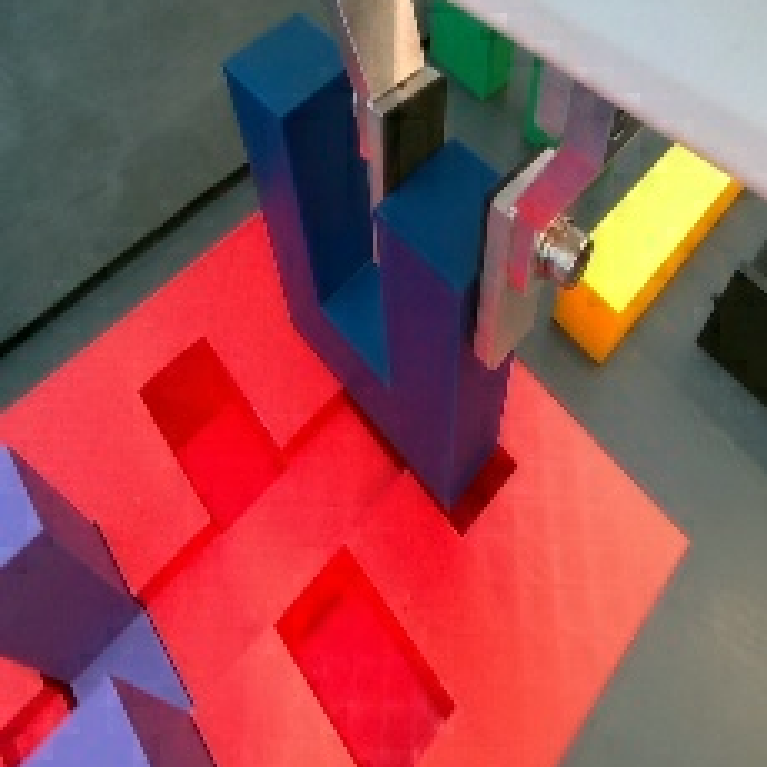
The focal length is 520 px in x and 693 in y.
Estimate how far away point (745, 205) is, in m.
0.355
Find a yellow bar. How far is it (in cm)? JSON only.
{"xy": [648, 238], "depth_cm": 29.1}
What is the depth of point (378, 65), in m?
0.125
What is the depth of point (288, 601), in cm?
20.3
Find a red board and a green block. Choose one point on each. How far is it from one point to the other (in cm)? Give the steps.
Red board: pixel (338, 641), depth ≈ 22.8 cm
Green block: pixel (465, 48), depth ≈ 39.0 cm
Offset in the image plane ≈ 28.4 cm
Depth offset = 39.0 − 22.8 = 16.2 cm
Distance = √(offset in the image plane² + depth offset²) = √(28.4² + 16.2²) = 32.7 cm
